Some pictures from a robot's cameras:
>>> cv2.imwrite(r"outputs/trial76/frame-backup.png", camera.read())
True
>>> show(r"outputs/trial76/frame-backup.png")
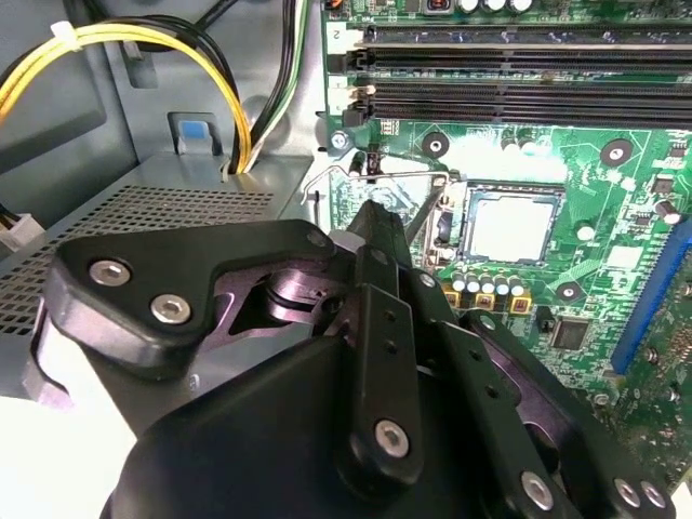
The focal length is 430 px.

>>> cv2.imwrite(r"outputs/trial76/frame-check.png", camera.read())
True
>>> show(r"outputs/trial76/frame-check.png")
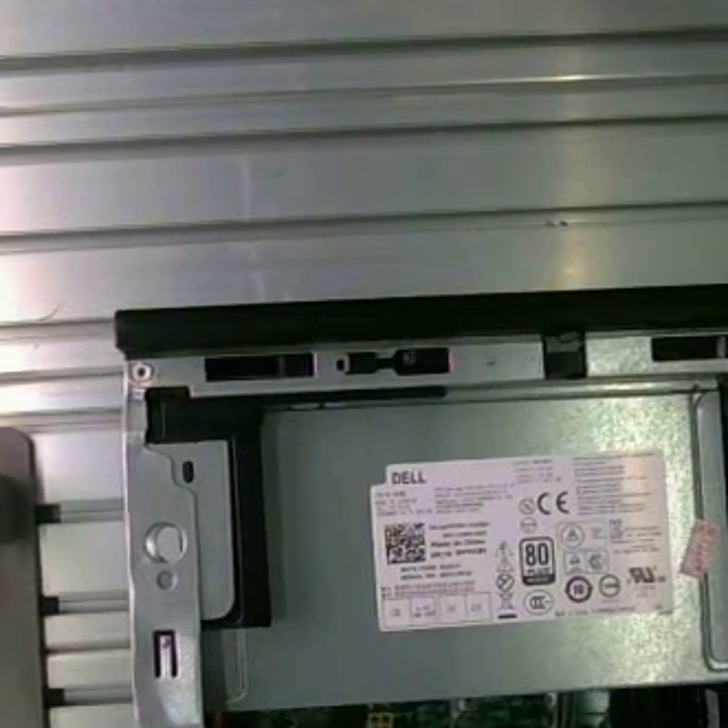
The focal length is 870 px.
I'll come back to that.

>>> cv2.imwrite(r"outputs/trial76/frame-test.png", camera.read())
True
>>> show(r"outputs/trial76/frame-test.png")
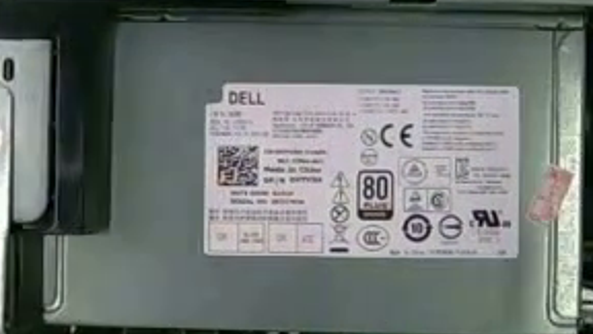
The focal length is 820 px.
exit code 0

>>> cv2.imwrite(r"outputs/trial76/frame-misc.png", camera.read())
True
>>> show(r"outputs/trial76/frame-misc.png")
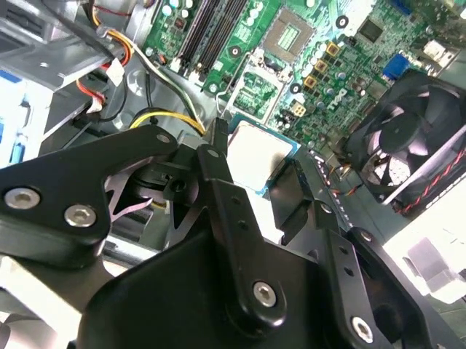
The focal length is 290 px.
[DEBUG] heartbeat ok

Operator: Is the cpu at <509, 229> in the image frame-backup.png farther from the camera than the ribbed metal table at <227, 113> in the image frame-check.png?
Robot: no
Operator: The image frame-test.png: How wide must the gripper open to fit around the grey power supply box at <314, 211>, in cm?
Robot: 7.9 cm
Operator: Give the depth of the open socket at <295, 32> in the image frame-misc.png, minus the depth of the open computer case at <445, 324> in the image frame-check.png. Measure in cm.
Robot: 6.4 cm
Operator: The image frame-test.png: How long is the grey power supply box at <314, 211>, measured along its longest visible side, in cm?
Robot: 11.5 cm
